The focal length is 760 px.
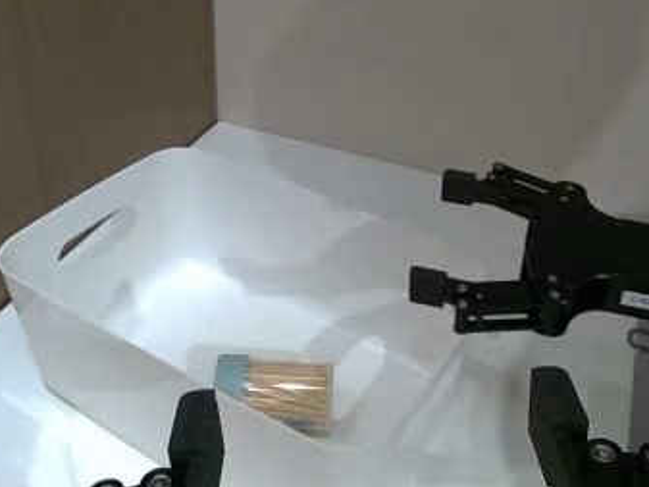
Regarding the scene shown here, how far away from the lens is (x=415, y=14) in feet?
2.42

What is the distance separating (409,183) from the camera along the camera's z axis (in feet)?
2.70

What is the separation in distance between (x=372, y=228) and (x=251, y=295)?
14.2 centimetres

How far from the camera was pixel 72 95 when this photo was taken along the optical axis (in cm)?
65.3

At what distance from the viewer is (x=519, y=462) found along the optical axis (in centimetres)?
54.6

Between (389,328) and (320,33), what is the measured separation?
1.127 ft

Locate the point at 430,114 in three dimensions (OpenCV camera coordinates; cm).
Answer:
(11.3, -13.7, 79.6)

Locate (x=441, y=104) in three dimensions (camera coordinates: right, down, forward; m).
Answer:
(0.123, -0.145, 0.784)

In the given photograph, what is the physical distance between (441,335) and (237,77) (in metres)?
0.42

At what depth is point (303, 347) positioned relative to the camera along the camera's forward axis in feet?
2.04

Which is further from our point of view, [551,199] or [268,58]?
[268,58]

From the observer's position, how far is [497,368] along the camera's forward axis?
24.23 inches

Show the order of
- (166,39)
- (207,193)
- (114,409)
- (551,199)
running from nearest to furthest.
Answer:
(551,199) < (114,409) < (207,193) < (166,39)

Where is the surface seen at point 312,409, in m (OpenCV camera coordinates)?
(-0.008, 0.113, 0.540)

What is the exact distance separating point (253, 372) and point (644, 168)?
0.45 metres

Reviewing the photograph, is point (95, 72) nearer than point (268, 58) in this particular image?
Yes

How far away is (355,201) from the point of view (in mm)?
796

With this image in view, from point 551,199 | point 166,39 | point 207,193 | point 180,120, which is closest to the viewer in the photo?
point 551,199

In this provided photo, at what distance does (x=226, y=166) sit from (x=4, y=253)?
180 millimetres

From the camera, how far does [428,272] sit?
14.76 inches

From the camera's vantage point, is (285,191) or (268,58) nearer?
(285,191)

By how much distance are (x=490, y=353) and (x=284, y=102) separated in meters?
0.39

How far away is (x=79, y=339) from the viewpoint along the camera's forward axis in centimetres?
49.5
